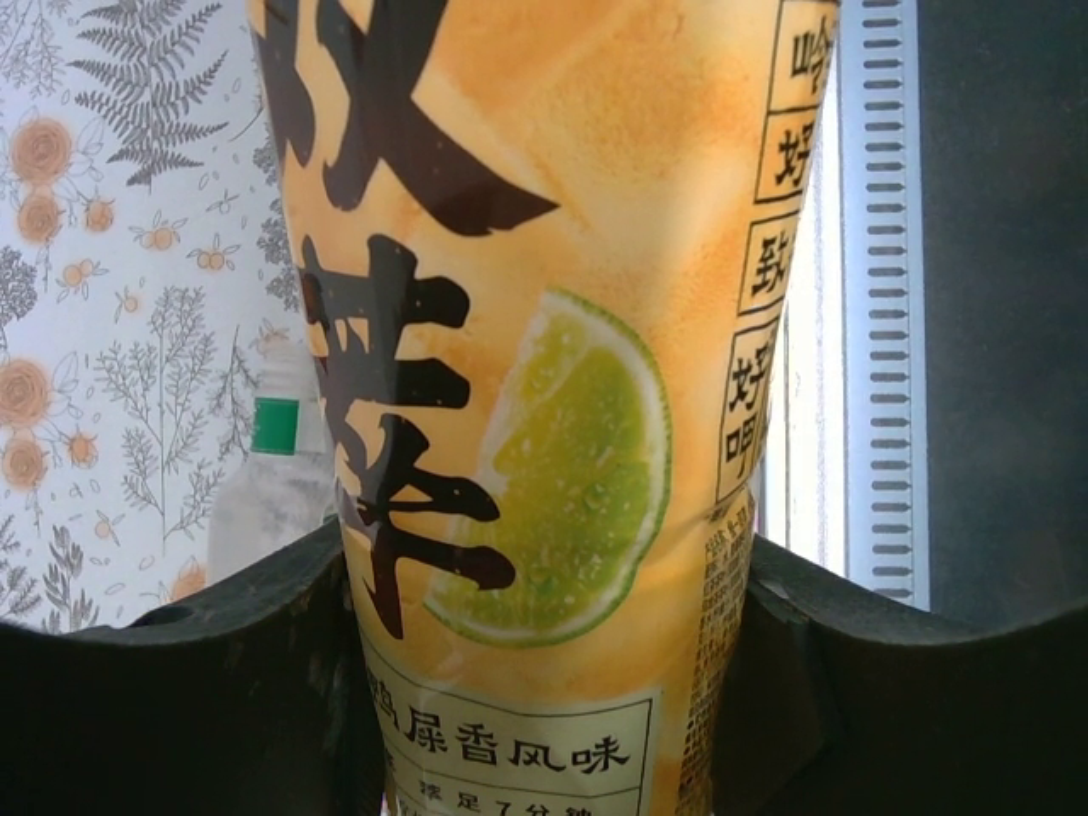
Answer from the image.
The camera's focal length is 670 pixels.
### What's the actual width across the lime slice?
about 0.019 metres

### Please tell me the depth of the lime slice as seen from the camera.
about 0.060 metres

